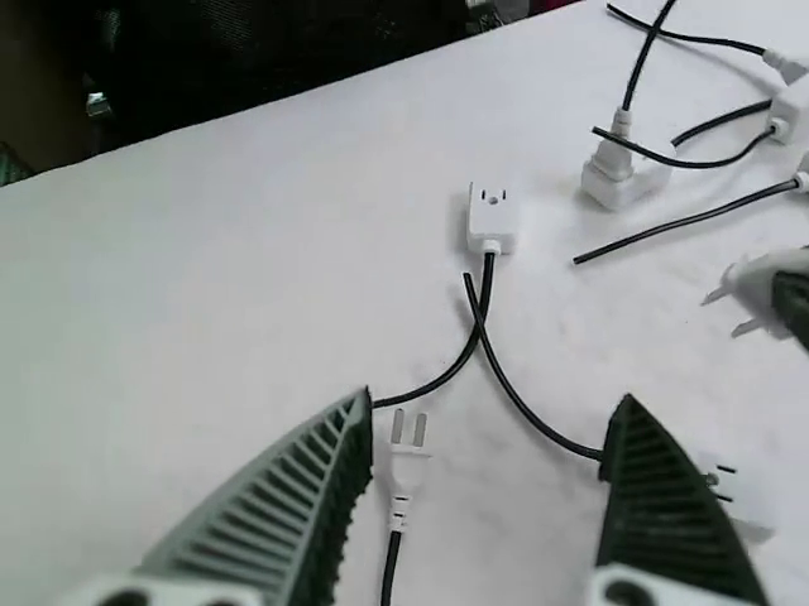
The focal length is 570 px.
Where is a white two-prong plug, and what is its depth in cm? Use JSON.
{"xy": [408, 457], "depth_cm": 27.3}
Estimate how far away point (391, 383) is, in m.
0.299
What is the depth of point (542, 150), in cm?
38.1
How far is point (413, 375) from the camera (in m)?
0.299
